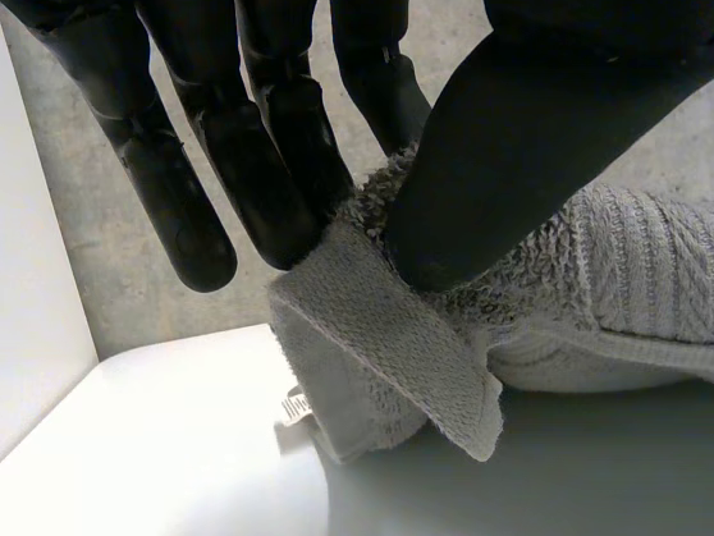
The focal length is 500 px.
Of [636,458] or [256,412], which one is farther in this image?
[256,412]

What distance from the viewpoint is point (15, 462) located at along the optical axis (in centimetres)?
38.4

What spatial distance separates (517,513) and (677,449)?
0.090 metres

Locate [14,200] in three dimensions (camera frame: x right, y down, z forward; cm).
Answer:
(-34.6, -6.9, 49.9)

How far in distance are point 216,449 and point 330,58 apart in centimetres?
45.0

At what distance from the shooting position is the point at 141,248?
604 mm

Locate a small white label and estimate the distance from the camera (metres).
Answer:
(293,407), 0.386 metres

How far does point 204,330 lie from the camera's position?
2.075 ft

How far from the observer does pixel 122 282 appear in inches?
23.95

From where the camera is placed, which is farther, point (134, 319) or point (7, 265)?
point (134, 319)

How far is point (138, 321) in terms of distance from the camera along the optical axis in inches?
24.43

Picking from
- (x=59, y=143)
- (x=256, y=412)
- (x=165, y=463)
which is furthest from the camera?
(x=59, y=143)

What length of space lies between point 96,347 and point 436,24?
0.570 metres

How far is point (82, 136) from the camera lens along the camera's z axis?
1.869 feet

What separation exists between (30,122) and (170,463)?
1.461 ft

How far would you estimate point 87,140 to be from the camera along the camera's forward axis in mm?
571

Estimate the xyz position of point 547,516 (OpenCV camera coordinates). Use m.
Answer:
(0.087, 0.114, 0.229)

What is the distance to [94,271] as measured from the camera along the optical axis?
602 millimetres
